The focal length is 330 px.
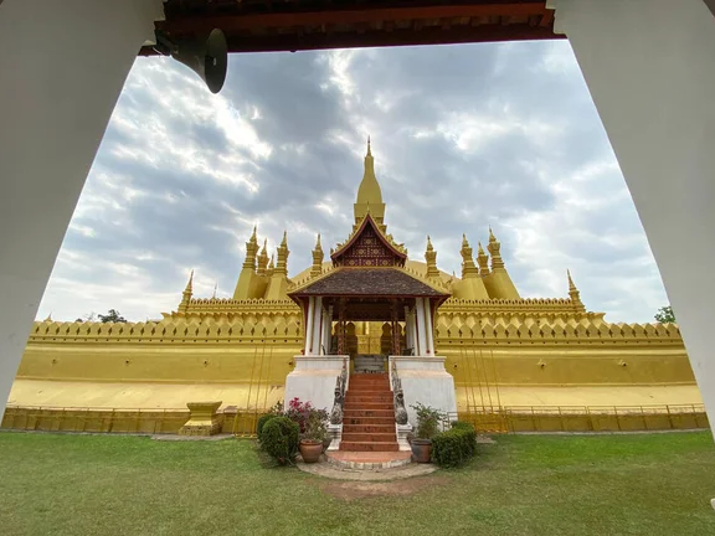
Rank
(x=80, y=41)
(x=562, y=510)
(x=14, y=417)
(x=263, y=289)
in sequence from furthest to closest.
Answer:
(x=263, y=289), (x=14, y=417), (x=562, y=510), (x=80, y=41)

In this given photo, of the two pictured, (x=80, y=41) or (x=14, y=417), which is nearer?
(x=80, y=41)

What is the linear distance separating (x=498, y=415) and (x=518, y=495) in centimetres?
597

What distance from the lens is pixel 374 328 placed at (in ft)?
68.1

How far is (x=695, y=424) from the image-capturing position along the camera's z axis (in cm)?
1097

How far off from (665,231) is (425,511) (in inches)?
201

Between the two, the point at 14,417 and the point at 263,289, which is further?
the point at 263,289

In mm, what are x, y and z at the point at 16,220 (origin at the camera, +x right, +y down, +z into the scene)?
(-1647, -231, 1601)

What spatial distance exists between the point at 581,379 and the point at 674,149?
1496 centimetres

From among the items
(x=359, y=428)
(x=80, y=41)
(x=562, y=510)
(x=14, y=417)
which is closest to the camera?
(x=80, y=41)

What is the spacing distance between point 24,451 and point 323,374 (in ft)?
25.6

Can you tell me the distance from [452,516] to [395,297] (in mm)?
6908

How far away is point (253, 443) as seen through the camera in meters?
9.42

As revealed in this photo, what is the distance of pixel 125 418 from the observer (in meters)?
11.2

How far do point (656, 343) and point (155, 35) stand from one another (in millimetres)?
19170

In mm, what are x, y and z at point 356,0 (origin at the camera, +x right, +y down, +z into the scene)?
(-3, -2072, 2553)

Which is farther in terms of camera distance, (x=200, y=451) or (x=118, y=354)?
(x=118, y=354)

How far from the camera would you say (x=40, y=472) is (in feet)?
22.4

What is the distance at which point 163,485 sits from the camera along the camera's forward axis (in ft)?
19.7

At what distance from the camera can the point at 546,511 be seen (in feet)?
16.1

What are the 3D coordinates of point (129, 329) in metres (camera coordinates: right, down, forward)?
(-10.52, 2.85, 15.27)

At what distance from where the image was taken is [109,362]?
47.6 ft

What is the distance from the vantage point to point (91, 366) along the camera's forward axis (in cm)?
1450
